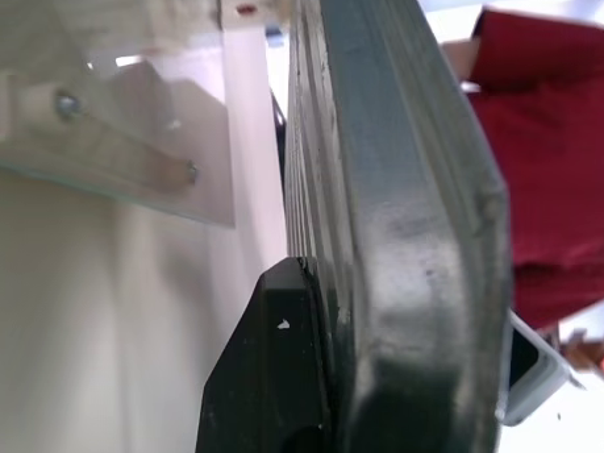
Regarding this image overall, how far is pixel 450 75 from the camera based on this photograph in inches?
2.54

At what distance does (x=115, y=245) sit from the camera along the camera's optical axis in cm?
19.3

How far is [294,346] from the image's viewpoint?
66 millimetres

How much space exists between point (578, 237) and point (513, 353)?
805mm

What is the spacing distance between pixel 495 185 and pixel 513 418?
23.1 centimetres

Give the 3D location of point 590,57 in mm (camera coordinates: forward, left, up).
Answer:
(928, -496, 293)

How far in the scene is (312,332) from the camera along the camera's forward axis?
0.069 meters

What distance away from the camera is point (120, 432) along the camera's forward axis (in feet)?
0.664

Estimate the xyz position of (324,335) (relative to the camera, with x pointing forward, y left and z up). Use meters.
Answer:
(0.067, -0.003, -0.014)

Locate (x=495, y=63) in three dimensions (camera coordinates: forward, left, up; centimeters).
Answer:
(93.3, -33.8, 28.6)

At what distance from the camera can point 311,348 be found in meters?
0.066

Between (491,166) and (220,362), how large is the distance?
41 mm

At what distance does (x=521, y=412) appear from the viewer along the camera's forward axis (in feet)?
0.835

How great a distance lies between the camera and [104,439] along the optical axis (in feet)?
0.628

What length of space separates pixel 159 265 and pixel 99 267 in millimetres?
45

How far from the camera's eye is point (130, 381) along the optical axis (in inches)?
8.32
